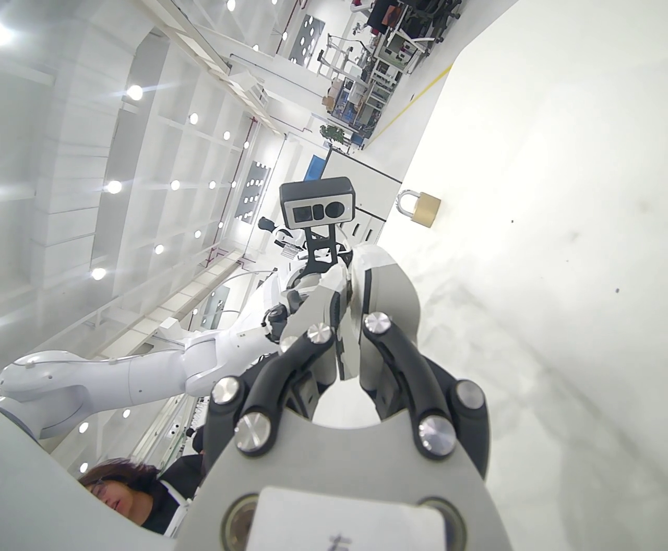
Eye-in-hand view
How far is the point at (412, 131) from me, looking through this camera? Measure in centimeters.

314.0 cm.

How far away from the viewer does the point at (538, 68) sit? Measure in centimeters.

About 25.0 cm from the camera.

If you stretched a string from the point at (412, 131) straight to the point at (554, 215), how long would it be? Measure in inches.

135.8 in or so.

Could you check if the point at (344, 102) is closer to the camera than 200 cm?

no

